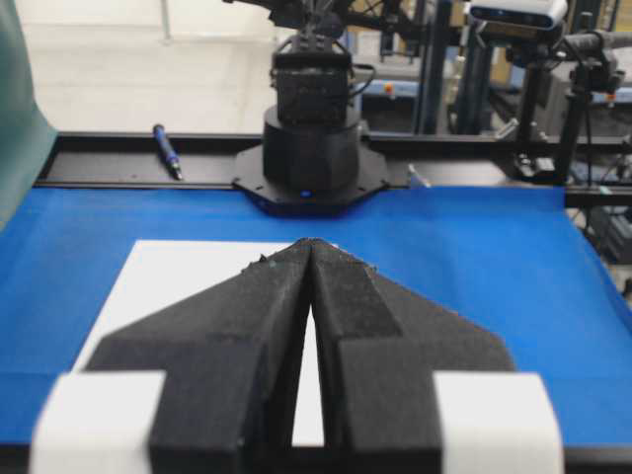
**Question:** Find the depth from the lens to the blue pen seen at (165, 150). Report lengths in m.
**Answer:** 0.936 m

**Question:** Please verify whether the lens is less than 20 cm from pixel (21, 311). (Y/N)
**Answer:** Y

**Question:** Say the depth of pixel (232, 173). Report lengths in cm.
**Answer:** 89.3 cm

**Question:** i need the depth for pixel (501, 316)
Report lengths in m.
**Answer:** 0.119 m

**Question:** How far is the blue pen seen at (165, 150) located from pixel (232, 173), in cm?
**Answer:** 12.0 cm

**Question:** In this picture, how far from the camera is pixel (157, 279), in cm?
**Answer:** 14.1 cm

